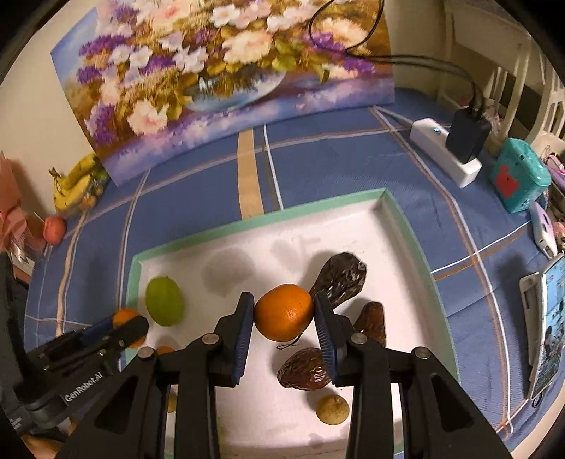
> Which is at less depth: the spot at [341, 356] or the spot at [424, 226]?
The spot at [341, 356]
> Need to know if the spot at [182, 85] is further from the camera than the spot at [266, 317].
Yes
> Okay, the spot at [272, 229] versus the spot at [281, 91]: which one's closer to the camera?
The spot at [272, 229]
